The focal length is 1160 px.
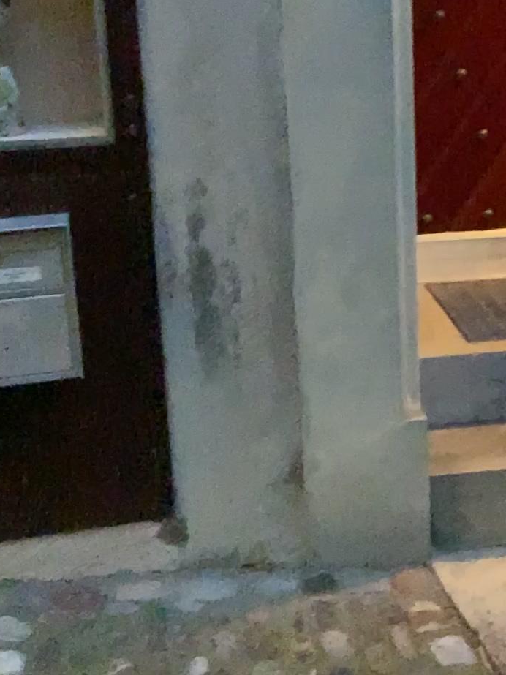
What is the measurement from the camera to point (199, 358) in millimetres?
2402

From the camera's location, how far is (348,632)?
2314 mm

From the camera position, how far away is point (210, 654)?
2.26m

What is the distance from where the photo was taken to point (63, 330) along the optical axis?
2274mm

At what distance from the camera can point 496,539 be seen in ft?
8.53

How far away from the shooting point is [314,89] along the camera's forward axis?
2.24 meters

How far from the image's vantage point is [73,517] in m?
2.46

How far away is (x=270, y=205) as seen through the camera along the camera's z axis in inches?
91.0

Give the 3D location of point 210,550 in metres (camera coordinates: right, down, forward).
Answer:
(-0.09, 0.45, 2.54)

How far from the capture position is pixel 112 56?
219 centimetres

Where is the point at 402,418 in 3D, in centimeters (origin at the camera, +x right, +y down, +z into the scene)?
(32, 17, 249)

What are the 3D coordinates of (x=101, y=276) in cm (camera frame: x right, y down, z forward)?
(-30, -12, 231)
